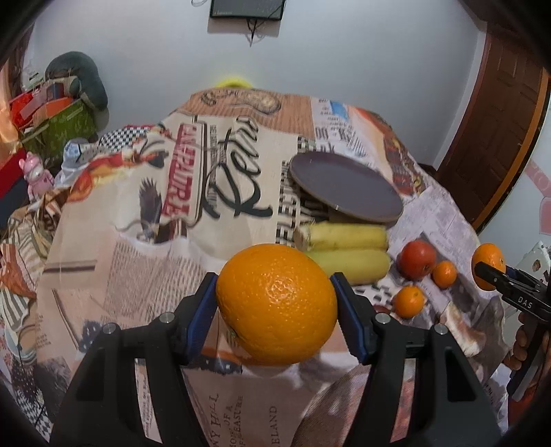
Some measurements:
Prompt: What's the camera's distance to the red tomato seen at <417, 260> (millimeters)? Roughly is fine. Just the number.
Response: 201

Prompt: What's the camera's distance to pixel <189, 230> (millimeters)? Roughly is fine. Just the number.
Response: 209

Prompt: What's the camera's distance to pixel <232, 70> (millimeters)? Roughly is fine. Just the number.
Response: 1009

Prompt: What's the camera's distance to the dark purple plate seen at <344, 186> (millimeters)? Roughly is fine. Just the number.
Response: 335

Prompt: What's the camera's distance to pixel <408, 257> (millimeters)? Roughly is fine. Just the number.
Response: 211

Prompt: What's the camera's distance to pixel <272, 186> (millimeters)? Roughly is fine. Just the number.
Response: 294

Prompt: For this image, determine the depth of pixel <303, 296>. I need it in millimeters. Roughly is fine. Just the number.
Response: 85

